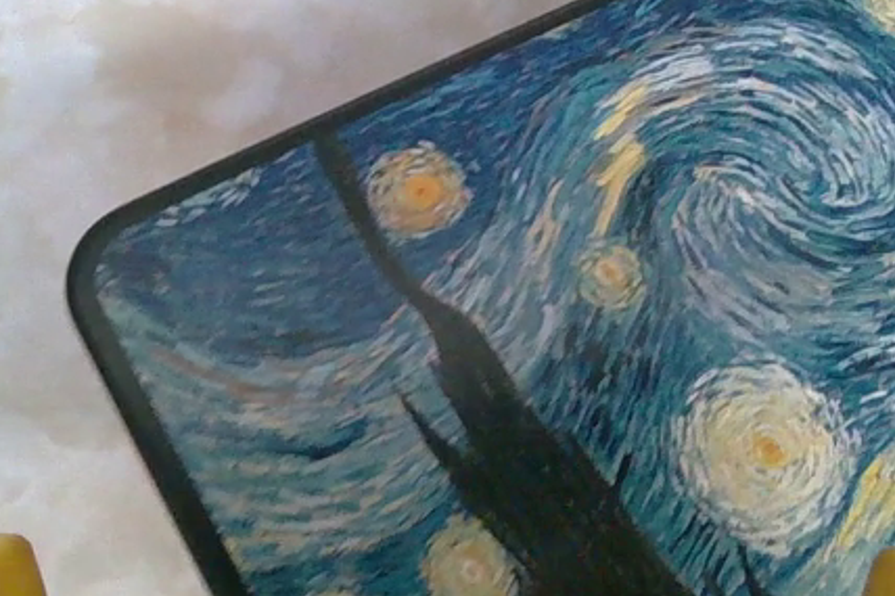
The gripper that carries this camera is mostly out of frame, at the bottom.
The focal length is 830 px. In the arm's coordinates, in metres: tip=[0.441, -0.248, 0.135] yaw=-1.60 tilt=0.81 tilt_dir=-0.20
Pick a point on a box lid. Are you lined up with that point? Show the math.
Box lid: pixel (670, 321)
Where the gripper would land if lowered vertically: (412, 582)
Offset right in the picture ≈ 0.043 m
Offset up in the picture ≈ 0.042 m
Picture right, in the arm's axes = (cos(yaw), sin(yaw)) = (cos(-1.60), sin(-1.60)) = (-0.029, -1.000)
Picture up, in the arm's axes = (-sin(yaw), cos(yaw)) = (1.000, -0.029)
Move = offset right × picture right + offset up × picture up = 0.043 × (-0.029, -1.000) + 0.042 × (1.000, -0.029) = (0.041, -0.044) m
Goal = tip + move = (0.441, -0.248) + (0.041, -0.044) = (0.482, -0.292) m
Distance to move = √(0.041² + (-0.044)²) = 0.060 m
Lined up (within 0.02 m)? 0.060 ≥ 0.02, so no
